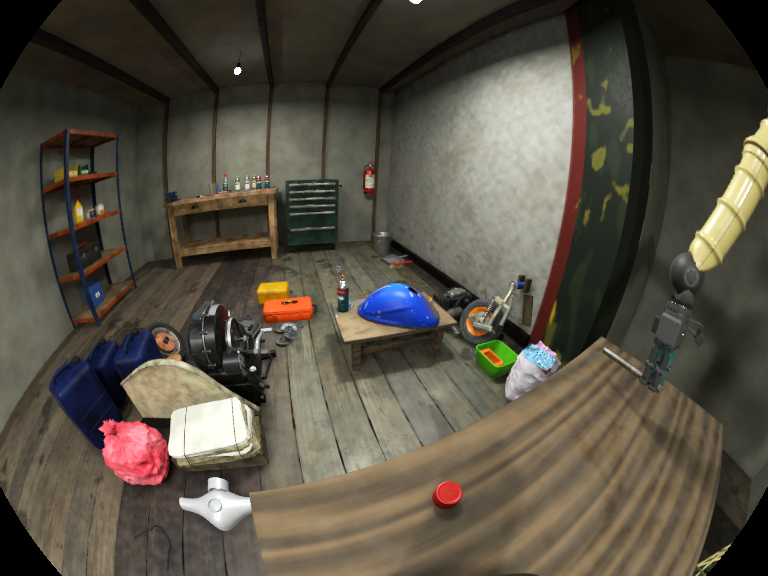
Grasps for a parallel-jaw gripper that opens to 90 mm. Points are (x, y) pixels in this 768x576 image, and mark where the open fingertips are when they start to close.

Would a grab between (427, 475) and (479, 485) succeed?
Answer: No

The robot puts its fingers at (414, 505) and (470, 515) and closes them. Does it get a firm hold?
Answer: No

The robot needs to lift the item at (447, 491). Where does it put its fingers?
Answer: [[428, 487], [464, 507]]

